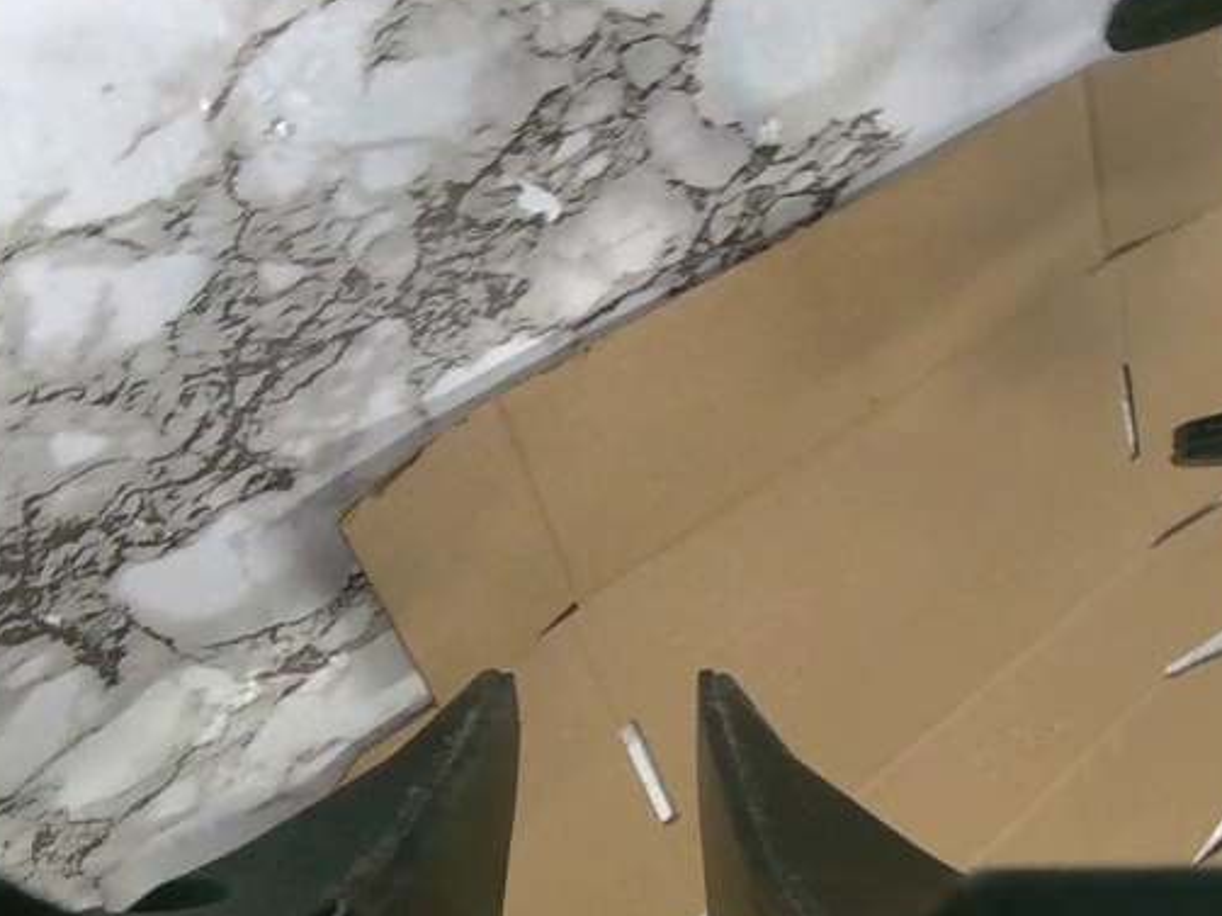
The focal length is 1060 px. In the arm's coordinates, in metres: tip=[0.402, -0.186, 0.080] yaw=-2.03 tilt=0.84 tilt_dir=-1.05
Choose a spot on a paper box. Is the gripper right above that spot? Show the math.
Paper box: at (880, 526)
Where the gripper would land: (446, 606)
Gap right in the picture ≈ 0.111 m
Gap up in the picture ≈ 0.005 m
Picture right, in the arm's axes = (cos(yaw), sin(yaw)) = (cos(-2.03), sin(-2.03)) = (-0.443, -0.896)
Picture up, in the arm's axes = (-sin(yaw), cos(yaw)) = (0.896, -0.443)
Move = gap right × picture right + gap up × picture up = 0.111 × (-0.443, -0.896) + 0.005 × (0.896, -0.443) = (-0.045, -0.102) m
Goal = tip + move = (0.402, -0.186) + (-0.045, -0.102) = (0.357, -0.288) m
Length of the move = √((-0.045)² + (-0.102)²) = 0.111 m
Lined up (within 0.02 m)? 0.111 ≥ 0.02, so no
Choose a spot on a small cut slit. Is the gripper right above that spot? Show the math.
Small cut slit: at (649, 773)
Where the gripper would land: (446, 606)
Gap right in the picture ≈ 0.047 m
Gap up in the picture ≈ -0.046 m
Picture right, in the arm's axes = (cos(yaw), sin(yaw)) = (cos(-2.03), sin(-2.03)) = (-0.443, -0.896)
Picture up, in the arm's axes = (-sin(yaw), cos(yaw)) = (0.896, -0.443)
Move = gap right × picture right + gap up × picture up = 0.047 × (-0.443, -0.896) + (-0.046) × (0.896, -0.443) = (-0.062, -0.022) m
Goal = tip + move = (0.402, -0.186) + (-0.062, -0.022) = (0.340, -0.208) m
Length of the move = √((-0.062)² + (-0.022)²) = 0.066 m
Lined up (within 0.02 m)? 0.066 ≥ 0.02, so no
